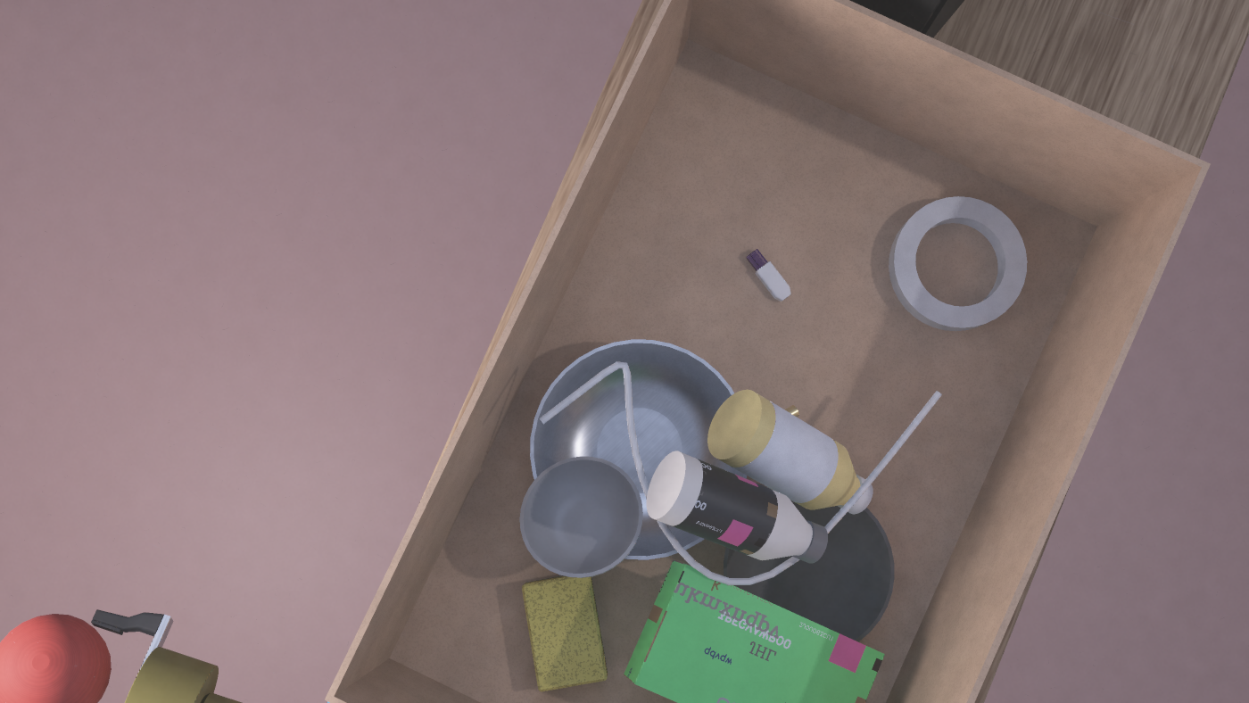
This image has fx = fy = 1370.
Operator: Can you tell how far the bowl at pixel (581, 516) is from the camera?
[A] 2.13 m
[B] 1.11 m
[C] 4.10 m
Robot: B
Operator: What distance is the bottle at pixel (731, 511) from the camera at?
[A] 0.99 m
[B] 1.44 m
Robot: A
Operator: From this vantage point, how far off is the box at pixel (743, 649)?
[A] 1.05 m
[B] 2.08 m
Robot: A
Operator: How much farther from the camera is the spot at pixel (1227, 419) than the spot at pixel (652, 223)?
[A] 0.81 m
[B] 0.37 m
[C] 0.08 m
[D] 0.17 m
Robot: A
